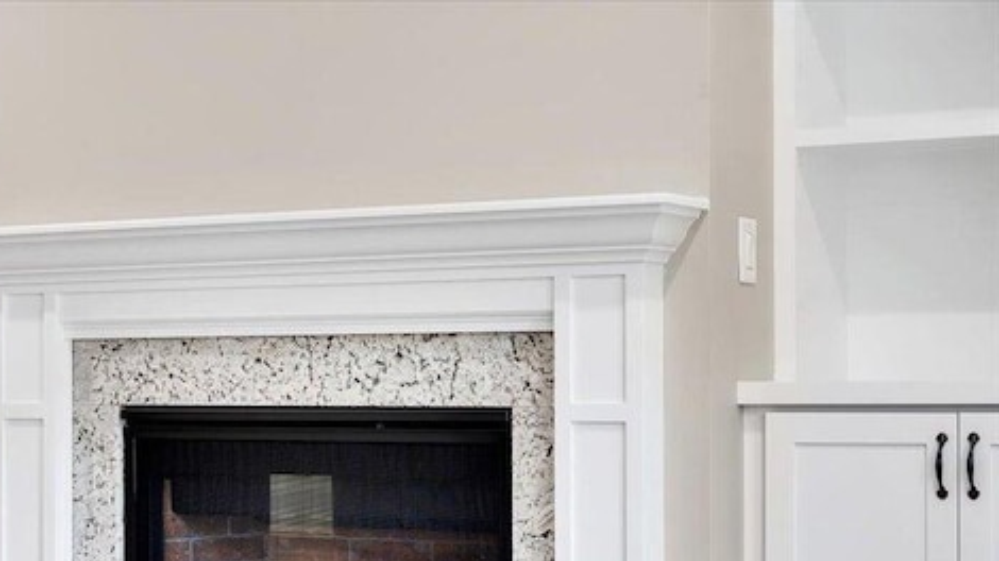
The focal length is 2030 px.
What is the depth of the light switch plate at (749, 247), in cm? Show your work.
Edge pixels: (748, 217), (747, 284)
True size ≈ 12.7 cm
Size in pixels = √((748 - 747)² + (284 - 217)²) = 67 px
Distance = focal length × true size / size in pixels = 2030 × 12.7 / 67 = 384.8 cm
